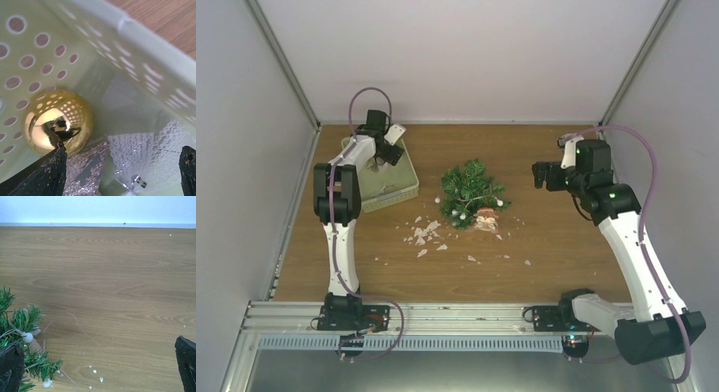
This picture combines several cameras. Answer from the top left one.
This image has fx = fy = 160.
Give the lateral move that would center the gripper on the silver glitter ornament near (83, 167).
Left: 3 centimetres
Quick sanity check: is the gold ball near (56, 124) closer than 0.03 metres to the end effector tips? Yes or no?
No
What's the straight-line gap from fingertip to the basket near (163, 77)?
6 centimetres
